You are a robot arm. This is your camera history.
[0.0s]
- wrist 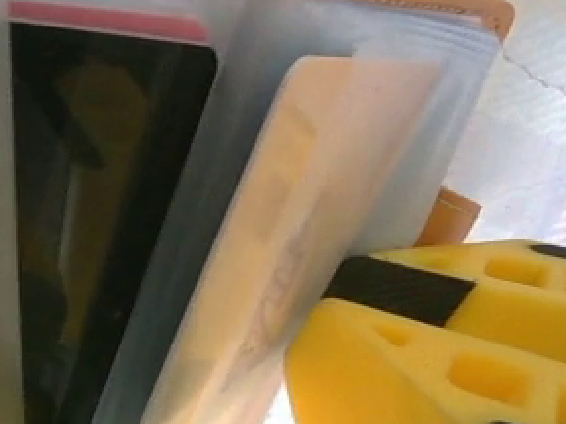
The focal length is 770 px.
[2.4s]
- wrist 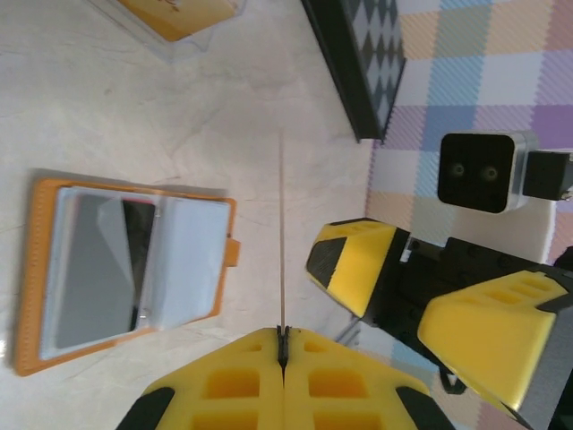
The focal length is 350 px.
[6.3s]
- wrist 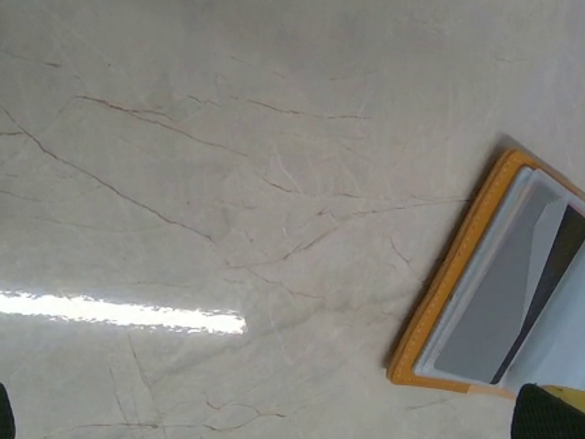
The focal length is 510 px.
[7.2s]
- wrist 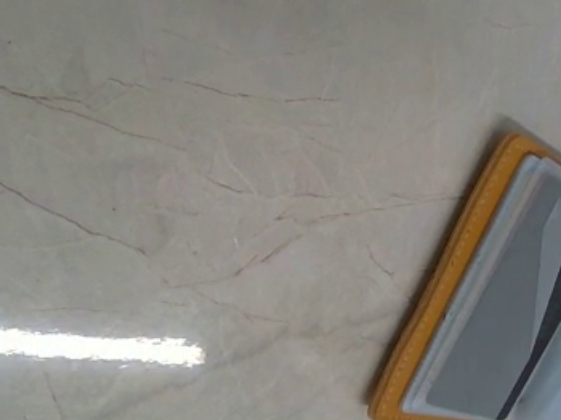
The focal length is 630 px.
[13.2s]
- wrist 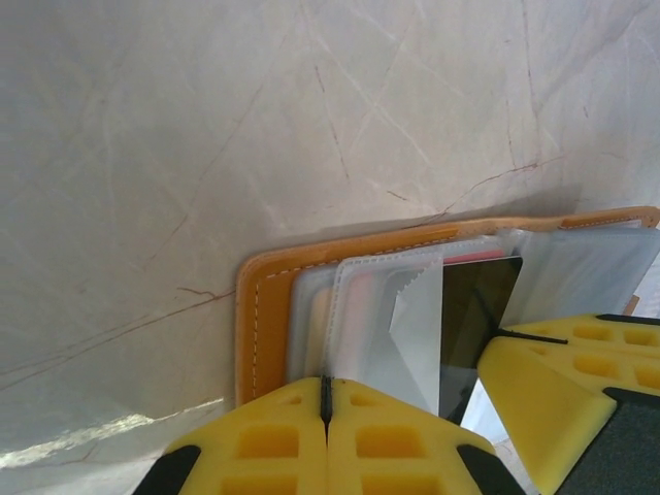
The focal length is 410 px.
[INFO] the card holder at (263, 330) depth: 3.3 inches.
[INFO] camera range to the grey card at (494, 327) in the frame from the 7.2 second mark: 8.7 inches.
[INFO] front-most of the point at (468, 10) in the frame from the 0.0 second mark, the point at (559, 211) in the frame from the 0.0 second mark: The point at (468, 10) in the frame from the 0.0 second mark.
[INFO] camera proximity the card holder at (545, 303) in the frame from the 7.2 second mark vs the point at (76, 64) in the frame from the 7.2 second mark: The point at (76, 64) in the frame from the 7.2 second mark.
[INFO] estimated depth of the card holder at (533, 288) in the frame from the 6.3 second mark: 9.1 inches.
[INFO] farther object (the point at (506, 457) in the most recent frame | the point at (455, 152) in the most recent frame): The point at (506, 457) in the most recent frame.
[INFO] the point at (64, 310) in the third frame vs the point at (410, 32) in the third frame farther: The point at (410, 32) in the third frame.
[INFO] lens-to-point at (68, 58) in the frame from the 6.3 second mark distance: 4.6 inches.
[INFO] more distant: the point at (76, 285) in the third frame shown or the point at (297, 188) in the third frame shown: The point at (297, 188) in the third frame shown.
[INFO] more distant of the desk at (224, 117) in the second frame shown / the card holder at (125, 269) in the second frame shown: The desk.
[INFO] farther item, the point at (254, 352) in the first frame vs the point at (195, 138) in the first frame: The point at (254, 352) in the first frame.
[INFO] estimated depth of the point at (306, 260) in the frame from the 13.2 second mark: 3.2 inches.
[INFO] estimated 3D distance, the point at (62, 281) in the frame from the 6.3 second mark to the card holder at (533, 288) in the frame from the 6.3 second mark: 7.6 inches.
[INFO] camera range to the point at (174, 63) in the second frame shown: 9.5 inches.
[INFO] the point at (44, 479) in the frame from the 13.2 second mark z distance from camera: 2.9 inches.
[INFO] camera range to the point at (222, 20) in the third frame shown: 5.2 inches.
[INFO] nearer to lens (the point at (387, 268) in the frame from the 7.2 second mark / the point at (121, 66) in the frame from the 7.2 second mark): The point at (121, 66) in the frame from the 7.2 second mark.
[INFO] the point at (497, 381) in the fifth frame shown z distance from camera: 4.8 inches.
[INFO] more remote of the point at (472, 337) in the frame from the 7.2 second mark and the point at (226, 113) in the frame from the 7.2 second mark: The point at (472, 337) in the frame from the 7.2 second mark.
